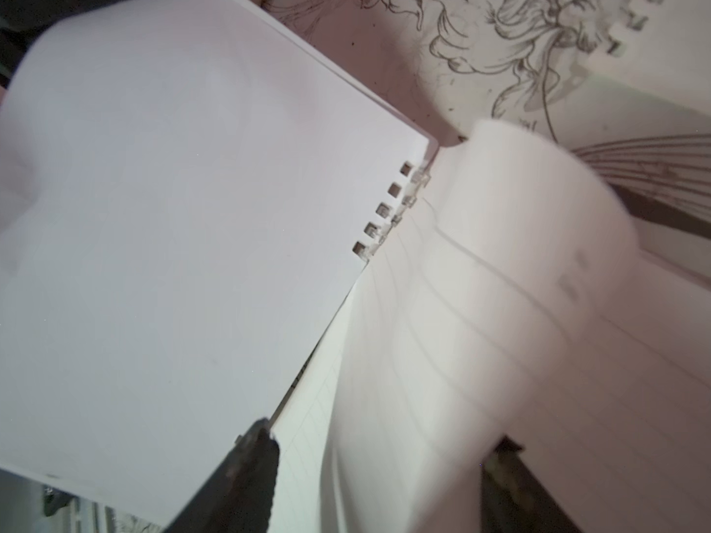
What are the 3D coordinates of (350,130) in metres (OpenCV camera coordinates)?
(-0.002, -0.054, 0.139)

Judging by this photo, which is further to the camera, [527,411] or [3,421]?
[3,421]

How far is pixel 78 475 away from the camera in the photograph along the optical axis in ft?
0.525

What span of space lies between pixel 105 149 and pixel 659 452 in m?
0.206

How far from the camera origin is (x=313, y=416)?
155 millimetres

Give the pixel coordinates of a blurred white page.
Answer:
(516, 247)

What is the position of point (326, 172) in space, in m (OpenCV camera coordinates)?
(-0.012, -0.038, 0.141)

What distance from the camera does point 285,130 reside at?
0.444 ft

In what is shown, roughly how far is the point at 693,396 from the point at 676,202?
0.171 feet

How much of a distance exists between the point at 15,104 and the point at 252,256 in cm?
9.7

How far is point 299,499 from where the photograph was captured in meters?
0.152

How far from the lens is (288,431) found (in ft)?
0.536

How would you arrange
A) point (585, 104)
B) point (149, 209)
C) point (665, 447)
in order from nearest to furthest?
point (665, 447), point (585, 104), point (149, 209)

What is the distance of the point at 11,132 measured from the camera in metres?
0.124

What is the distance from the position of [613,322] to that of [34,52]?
0.216 metres

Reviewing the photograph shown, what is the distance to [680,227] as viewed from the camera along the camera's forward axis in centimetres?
9.4

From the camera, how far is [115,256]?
0.139 m

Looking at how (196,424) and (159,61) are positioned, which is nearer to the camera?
(159,61)

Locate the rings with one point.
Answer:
[411, 191]
